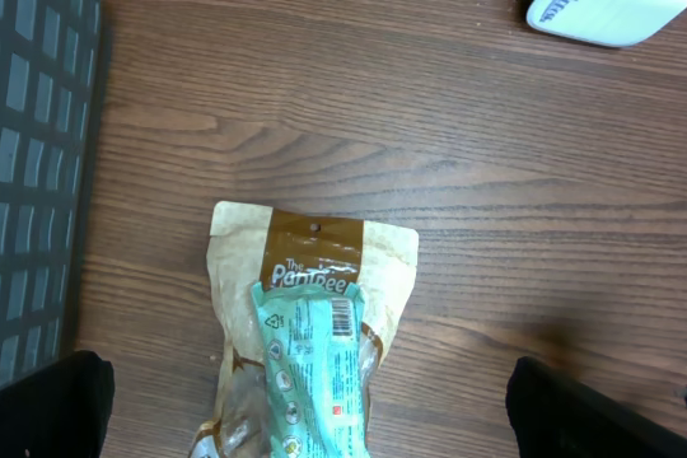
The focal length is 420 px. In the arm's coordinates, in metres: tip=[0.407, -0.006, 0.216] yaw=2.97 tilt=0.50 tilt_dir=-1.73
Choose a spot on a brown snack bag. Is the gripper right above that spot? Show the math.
Brown snack bag: pixel (317, 255)
Spot straight below the gripper: (305, 291)
Offset right in the picture ≈ 0.008 m
Offset up in the picture ≈ 0.024 m
Picture right, in the arm's axes = (cos(yaw), sin(yaw)) = (cos(2.97), sin(2.97)) = (-0.985, 0.171)
Picture up, in the arm's axes = (-sin(yaw), cos(yaw)) = (-0.171, -0.985)
Move = offset right × picture right + offset up × picture up = 0.008 × (-0.985, 0.171) + 0.024 × (-0.171, -0.985) = (-0.012, -0.022) m
Goal = tip + move = (0.407, -0.006) + (-0.012, -0.022) = (0.395, -0.028) m
Length of the move = √((-0.012)² + (-0.022)²) = 0.025 m
Lined up (within 0.02 m)? 0.025 ≥ 0.02, so no
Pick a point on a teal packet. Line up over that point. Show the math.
Teal packet: pixel (317, 369)
Spot straight below the gripper: (305, 291)
Offset right in the picture ≈ 0.008 m
Offset up in the picture ≈ -0.049 m
Picture right, in the arm's axes = (cos(yaw), sin(yaw)) = (cos(2.97), sin(2.97)) = (-0.985, 0.171)
Picture up, in the arm's axes = (-sin(yaw), cos(yaw)) = (-0.171, -0.985)
Move = offset right × picture right + offset up × picture up = 0.008 × (-0.985, 0.171) + (-0.049) × (-0.171, -0.985) = (0.000, 0.050) m
Goal = tip + move = (0.407, -0.006) + (0.000, 0.050) = (0.407, 0.044) m
Length of the move = √(0.000² + 0.050²) = 0.050 m
Lined up already (within 0.02 m)? 0.050 ≥ 0.02, so no
